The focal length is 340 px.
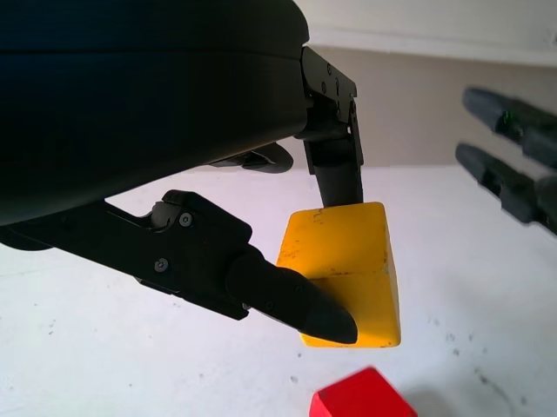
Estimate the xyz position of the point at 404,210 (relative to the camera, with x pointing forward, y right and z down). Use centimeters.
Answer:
(47.9, 17.8, 0.7)

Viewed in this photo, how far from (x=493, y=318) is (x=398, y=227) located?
156 millimetres

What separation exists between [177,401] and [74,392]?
76mm

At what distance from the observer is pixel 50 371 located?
258 mm

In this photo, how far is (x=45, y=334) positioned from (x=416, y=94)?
60.6cm

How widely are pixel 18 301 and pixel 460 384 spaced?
1.266 feet

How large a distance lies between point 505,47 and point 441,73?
0.380 feet

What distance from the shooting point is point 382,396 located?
0.20 metres

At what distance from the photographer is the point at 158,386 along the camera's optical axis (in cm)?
25.3

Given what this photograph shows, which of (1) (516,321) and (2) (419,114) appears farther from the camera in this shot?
(2) (419,114)

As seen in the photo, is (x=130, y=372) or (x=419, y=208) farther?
(x=419, y=208)

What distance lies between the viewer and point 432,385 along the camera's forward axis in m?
0.26

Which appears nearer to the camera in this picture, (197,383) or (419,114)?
(197,383)

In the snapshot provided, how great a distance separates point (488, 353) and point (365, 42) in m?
0.44

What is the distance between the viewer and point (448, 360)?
0.28 metres

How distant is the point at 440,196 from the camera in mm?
521

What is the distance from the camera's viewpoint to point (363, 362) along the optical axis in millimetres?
275

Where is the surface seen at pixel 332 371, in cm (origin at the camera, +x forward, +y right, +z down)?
(26.7, 4.3, 13.1)

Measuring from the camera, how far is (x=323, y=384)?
0.846 ft

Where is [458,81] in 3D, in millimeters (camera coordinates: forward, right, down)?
(591, 315, -217)

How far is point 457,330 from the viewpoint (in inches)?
12.01
